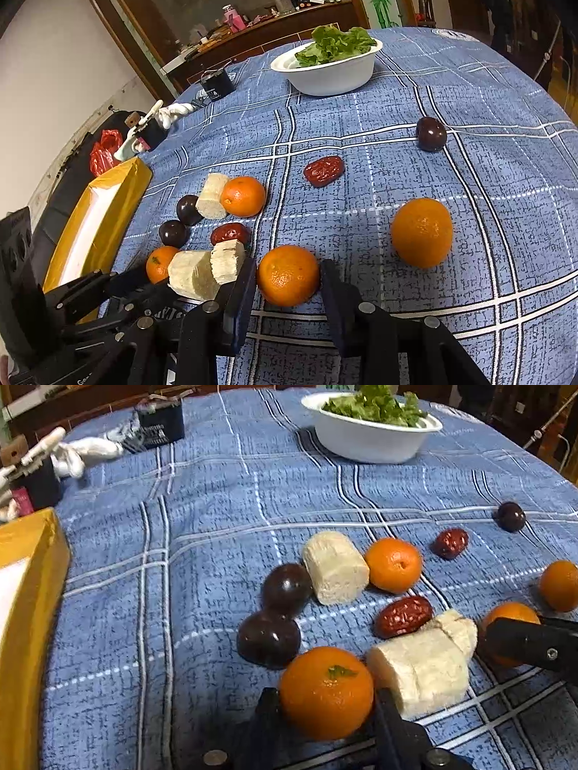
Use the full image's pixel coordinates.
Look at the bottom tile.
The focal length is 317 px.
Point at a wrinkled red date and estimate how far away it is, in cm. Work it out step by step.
Position in the image: (402, 617)
Endpoints: (373, 629), (431, 605)
Size in the image = √((431 − 373)² + (629 − 605)²) = 63 px
Real size ≈ 3.2 cm
Depth = focal length × real size ÷ size in the image = 317 × 3.2 ÷ 63 = 16.1 cm
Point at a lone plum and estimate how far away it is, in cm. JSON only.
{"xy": [511, 516], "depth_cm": 23.4}
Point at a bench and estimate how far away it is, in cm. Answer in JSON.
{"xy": [203, 555], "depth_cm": 18.0}
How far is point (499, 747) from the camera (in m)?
0.123
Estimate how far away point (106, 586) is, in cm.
16.3
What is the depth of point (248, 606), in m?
0.158
